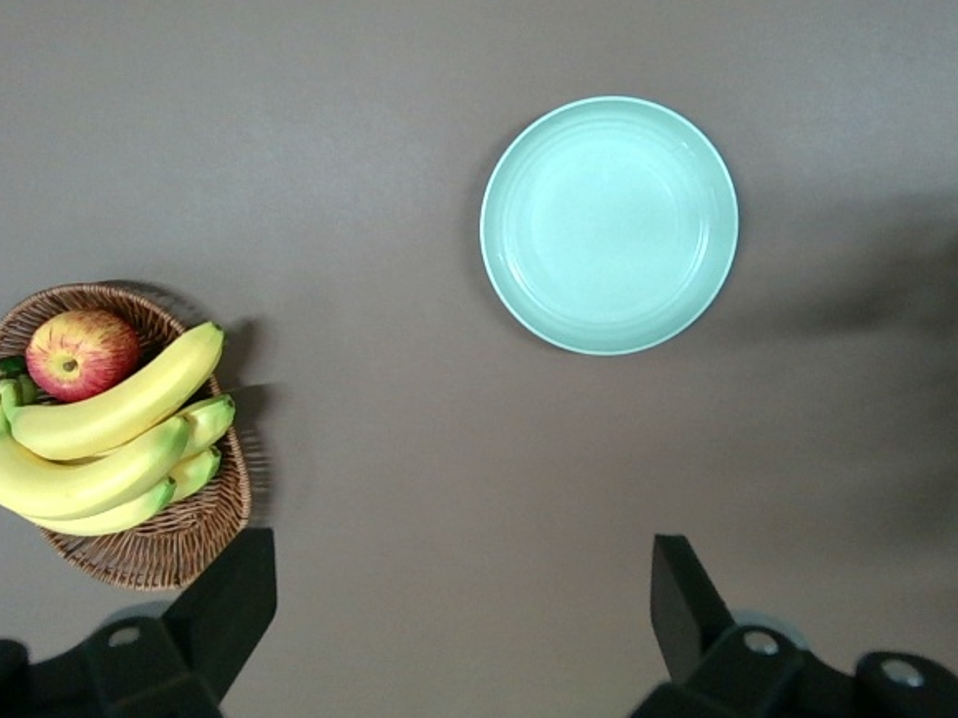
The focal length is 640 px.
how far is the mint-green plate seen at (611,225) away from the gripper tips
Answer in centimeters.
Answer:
38.9
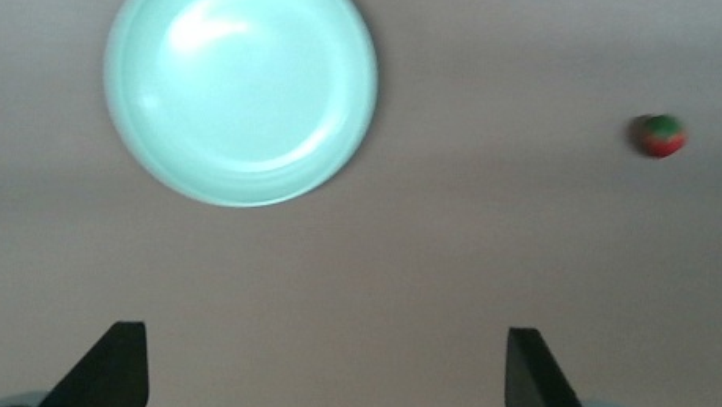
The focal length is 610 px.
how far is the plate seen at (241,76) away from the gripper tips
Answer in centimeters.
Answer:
34.6
